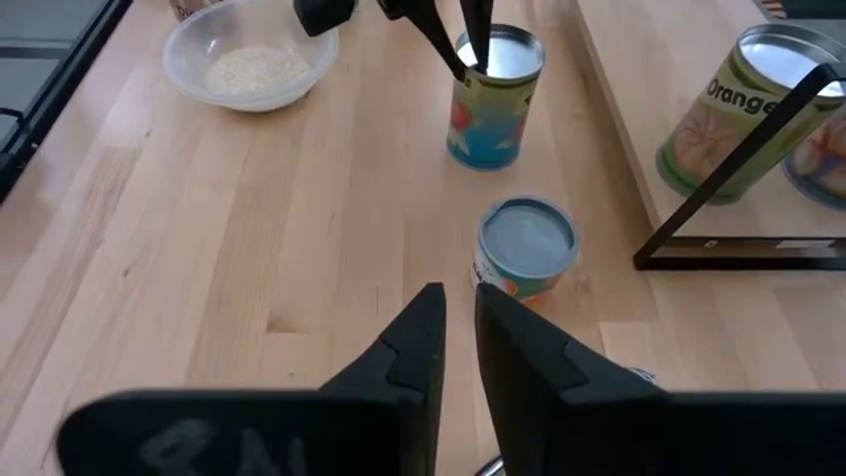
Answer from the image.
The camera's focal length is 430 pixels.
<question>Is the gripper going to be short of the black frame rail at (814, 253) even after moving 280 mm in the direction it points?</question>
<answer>No.</answer>
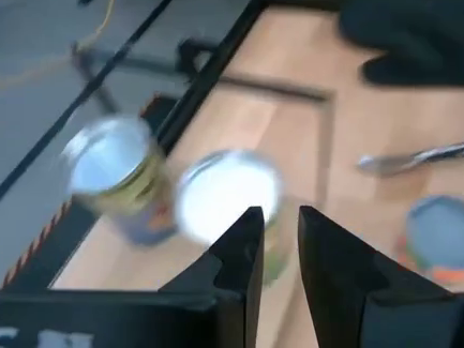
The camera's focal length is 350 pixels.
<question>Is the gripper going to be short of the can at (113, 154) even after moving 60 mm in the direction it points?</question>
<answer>Yes.</answer>
